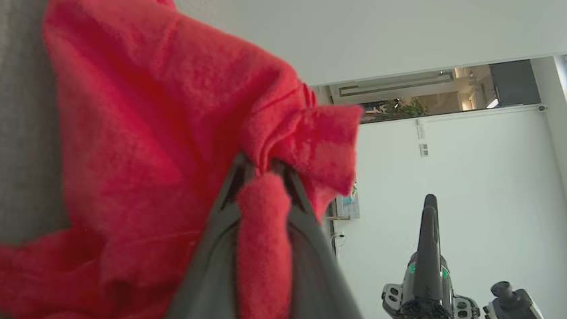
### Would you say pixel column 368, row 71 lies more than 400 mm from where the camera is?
yes

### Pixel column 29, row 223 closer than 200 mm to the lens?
yes

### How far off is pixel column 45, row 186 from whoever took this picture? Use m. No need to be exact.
Close to 0.10 m.

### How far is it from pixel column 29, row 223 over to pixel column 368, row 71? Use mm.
Straight line: 1008 mm.

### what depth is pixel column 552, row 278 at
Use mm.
It's about 2458 mm away.

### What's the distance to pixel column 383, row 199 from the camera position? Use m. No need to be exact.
That's 2.90 m.

